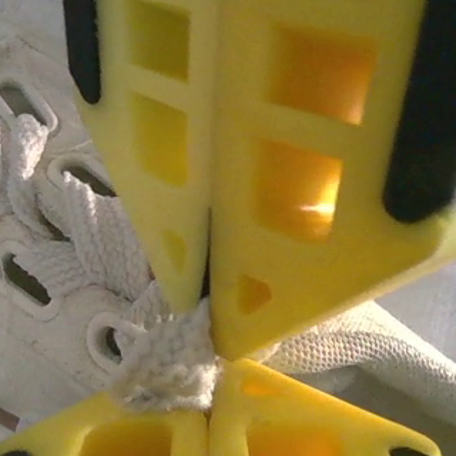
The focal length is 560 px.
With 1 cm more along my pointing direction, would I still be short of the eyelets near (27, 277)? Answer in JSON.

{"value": true}

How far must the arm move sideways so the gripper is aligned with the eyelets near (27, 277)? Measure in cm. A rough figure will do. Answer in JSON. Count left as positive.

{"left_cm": 4}

